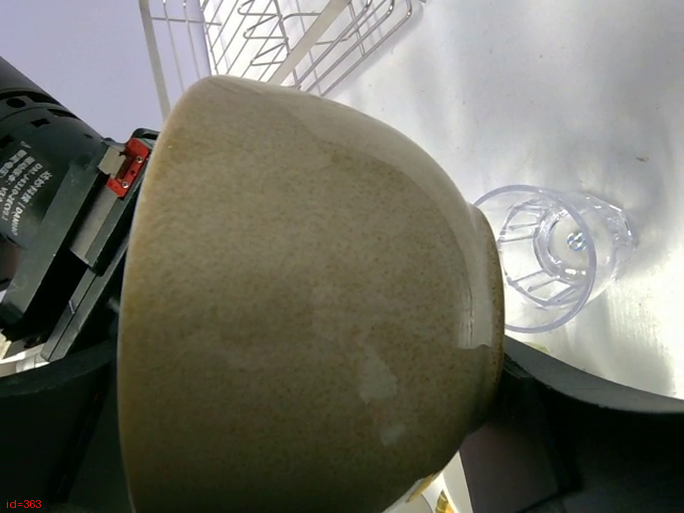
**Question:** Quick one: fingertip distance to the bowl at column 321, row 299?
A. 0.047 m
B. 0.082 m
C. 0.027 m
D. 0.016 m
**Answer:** B

